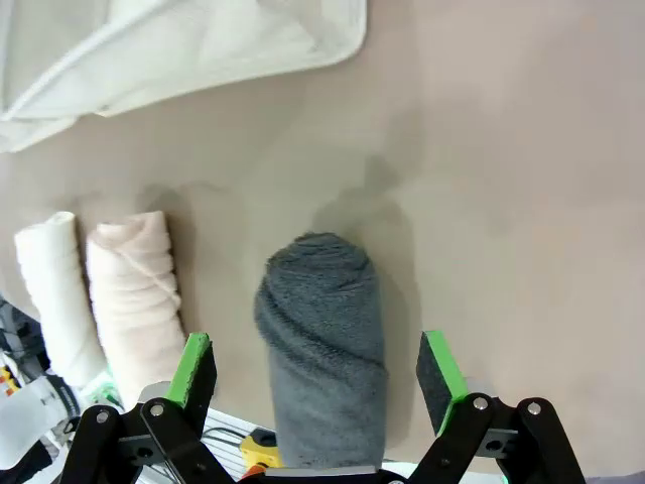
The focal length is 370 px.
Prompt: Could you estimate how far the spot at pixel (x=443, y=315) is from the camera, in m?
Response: I'd estimate 0.236 meters.

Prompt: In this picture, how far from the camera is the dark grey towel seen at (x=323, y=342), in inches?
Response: Somewhere near 7.5 inches.

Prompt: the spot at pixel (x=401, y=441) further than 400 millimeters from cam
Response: no

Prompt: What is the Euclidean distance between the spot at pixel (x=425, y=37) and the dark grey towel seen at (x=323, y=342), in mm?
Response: I'd say 187 millimeters.

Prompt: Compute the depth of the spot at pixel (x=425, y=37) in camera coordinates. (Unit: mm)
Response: Somewhere near 189 millimeters.

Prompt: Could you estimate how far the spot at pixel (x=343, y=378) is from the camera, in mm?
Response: 194 millimeters from the camera.

